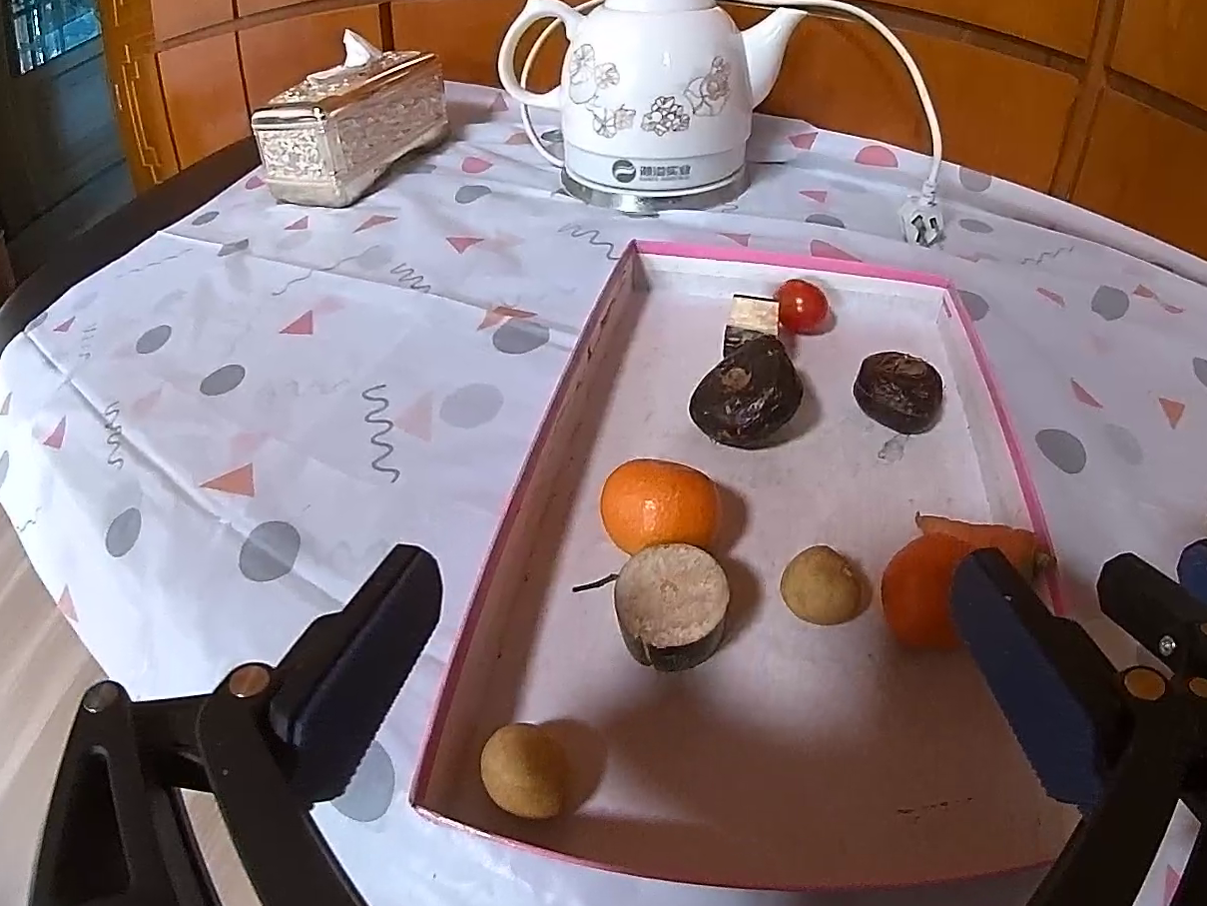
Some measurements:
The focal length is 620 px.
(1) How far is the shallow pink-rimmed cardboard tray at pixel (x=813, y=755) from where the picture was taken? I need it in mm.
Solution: 157mm
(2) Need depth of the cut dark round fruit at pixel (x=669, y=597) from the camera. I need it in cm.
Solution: 17cm
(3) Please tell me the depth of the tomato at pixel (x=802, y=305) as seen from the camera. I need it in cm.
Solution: 31cm
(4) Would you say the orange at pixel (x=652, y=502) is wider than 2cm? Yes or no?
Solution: yes
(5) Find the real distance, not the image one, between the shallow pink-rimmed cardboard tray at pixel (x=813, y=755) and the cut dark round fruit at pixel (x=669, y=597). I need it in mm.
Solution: 68mm
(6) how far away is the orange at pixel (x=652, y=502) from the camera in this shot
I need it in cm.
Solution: 19cm
